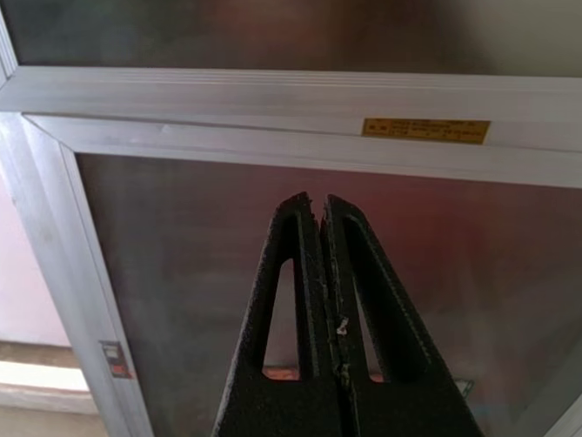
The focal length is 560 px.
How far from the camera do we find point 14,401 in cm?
118.2

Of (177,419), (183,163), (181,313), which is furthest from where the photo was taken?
(177,419)

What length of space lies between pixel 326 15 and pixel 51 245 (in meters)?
0.346

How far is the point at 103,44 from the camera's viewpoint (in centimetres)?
38.6

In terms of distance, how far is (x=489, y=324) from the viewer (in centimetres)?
58.1

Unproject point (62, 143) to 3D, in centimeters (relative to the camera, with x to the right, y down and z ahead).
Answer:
(-18.3, -6.0, 44.9)

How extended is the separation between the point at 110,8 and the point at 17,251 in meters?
0.637

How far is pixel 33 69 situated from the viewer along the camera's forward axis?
15.88 inches

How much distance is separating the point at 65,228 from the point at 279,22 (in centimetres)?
28.9

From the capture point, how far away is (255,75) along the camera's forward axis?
0.393 meters

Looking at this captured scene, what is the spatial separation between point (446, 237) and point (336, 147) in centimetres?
13.8

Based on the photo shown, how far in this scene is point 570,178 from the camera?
0.436 metres

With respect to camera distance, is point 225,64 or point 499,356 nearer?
point 225,64

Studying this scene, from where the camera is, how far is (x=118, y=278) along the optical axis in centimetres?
57.0

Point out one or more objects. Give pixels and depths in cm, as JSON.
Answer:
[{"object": "small brass plate", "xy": [425, 130], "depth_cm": 41.2}]

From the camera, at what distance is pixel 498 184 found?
1.473ft

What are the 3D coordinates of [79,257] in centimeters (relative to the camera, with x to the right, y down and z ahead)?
(-20.8, 3.8, 55.0)

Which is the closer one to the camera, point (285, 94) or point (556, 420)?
point (285, 94)
